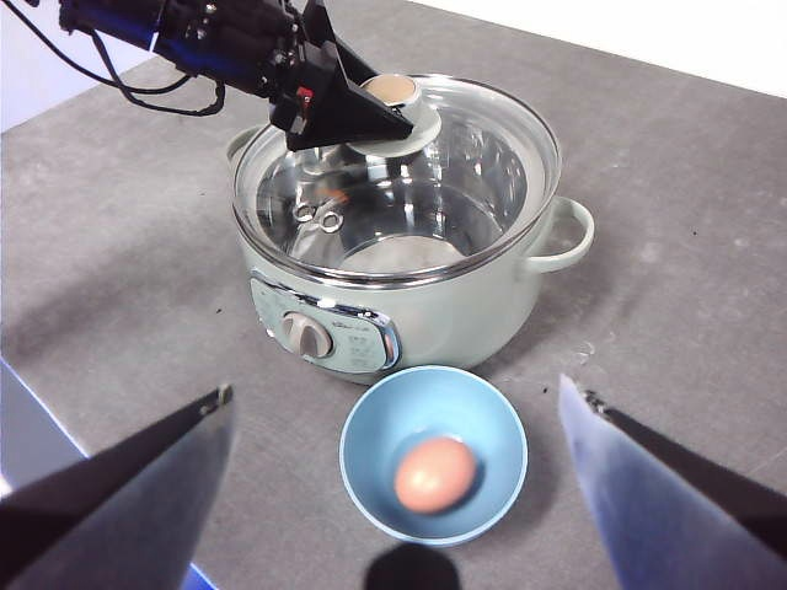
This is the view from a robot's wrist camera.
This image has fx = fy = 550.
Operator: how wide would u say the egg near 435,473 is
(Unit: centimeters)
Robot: The egg near 435,473: about 5.8 centimeters.
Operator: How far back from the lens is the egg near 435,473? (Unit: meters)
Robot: That's 0.357 meters.
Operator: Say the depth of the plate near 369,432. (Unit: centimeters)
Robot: 38.5 centimeters, roughly.
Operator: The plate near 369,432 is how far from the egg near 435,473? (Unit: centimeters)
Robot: They're about 5.6 centimeters apart.
